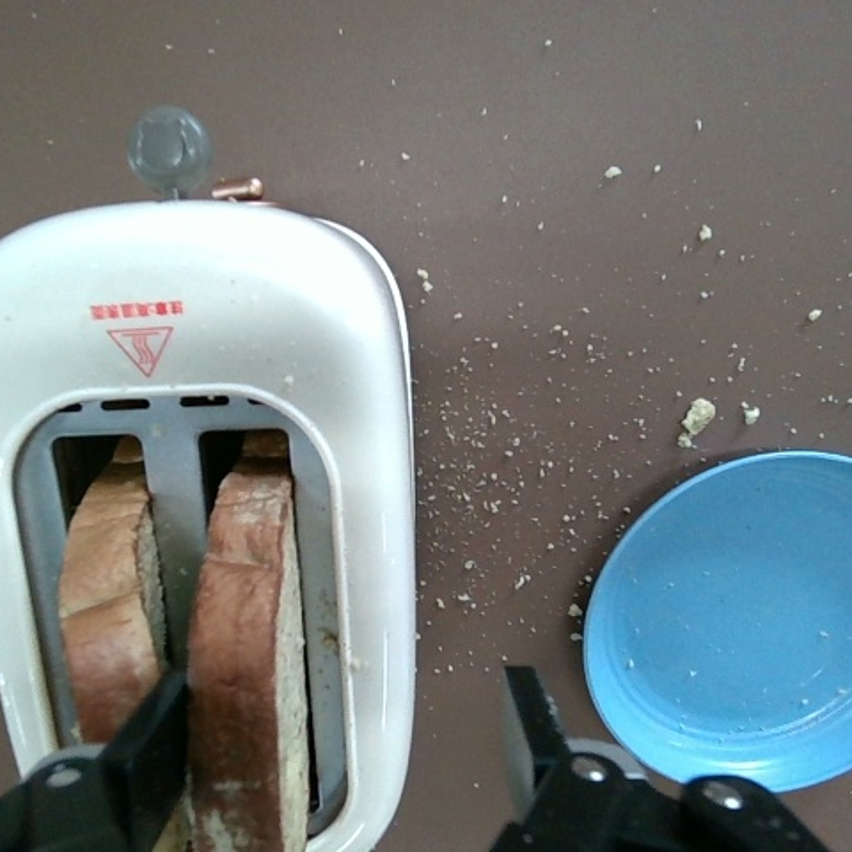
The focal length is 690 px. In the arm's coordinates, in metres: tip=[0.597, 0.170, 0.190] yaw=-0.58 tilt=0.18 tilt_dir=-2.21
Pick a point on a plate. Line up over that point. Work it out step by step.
Plate: pixel (771, 620)
Where the gripper would land: (358, 617)
Error right in the image: about 0.215 m
Error up in the image: about -0.100 m
Image right, in the arm's axes = (cos(yaw), sin(yaw)) = (cos(-0.58), sin(-0.58)) = (0.836, -0.548)
Image up, in the arm's axes = (-sin(yaw), cos(yaw)) = (0.548, 0.836)
Move = error right * image right + error up * image up = 0.215 * (0.836, -0.548) + (-0.100) * (0.548, 0.836) = (0.125, -0.201) m
New position = tip + move = (0.597, 0.170) + (0.125, -0.201) = (0.722, -0.031) m
Length of the move = sqrt(0.125^2 + (-0.201)^2) = 0.237 m
Lined up before the move (within 0.02 m)? 0.237 >= 0.02, so no
